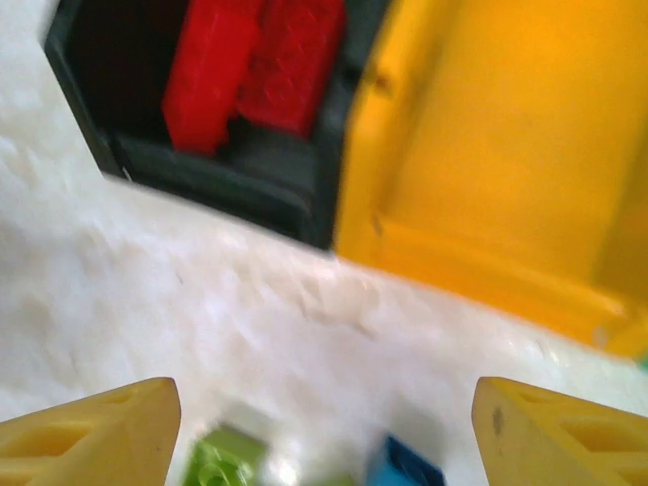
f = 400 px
**Let me check the distance from point (354,27) to the black bin near (203,172). Answer in m. No need to be exact.**
0.08 m

**Would the orange-yellow bin near (486,152) be more than 0.1 m from the camera in this shot? (Y/N)**
Y

**Compare the black bin near (203,172) with point (354,27): which one is closer to the camera?**
point (354,27)

**Estimate how far from the lens point (433,95) is. Answer in m. No need to be exact.**
0.19 m

**Is point (111,282) nearer the camera than point (637,148), or is it the reverse?**
point (637,148)

**Tell me how far into the scene point (401,440) sits, measured from the camera. Answer in m. No need to be exact.**
0.19 m

**Is point (299,257) out past 0.4 m from the camera? (Y/N)**
N

**What's the distance from my viewpoint to point (491,240)? Answer in m. No need to be exact.**
0.18 m

